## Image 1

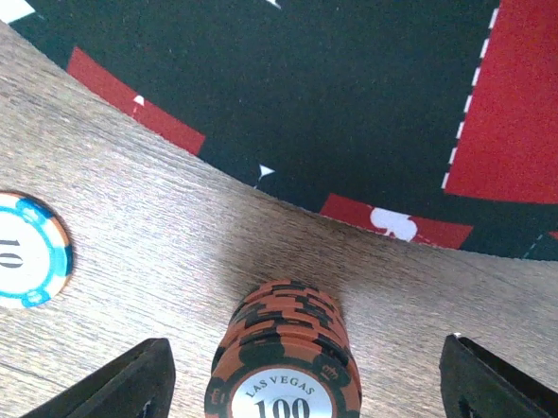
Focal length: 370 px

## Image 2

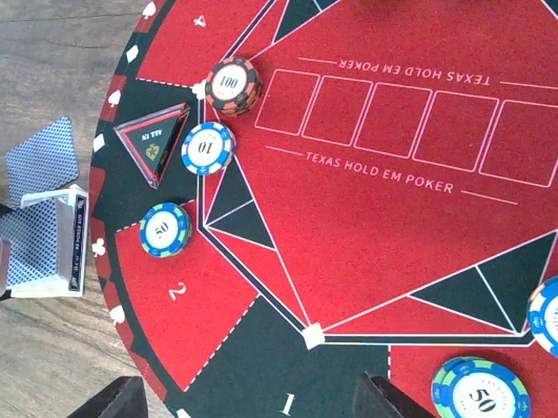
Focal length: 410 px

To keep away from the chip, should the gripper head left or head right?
Right.
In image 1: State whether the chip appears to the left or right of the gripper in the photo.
Left.
